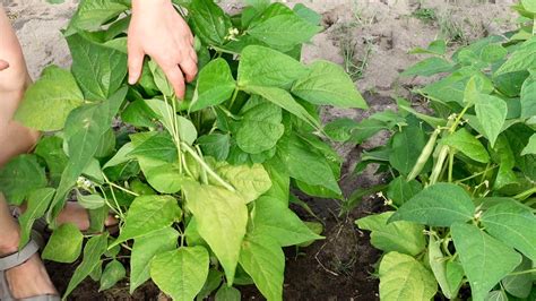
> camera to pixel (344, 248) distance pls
I'd say 1.79 metres.
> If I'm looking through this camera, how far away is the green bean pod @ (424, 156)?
Roughly 1.47 metres from the viewpoint.
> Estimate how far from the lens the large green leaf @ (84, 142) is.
It's about 1.36 metres away.
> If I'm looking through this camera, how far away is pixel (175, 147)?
That's 1.42 metres.
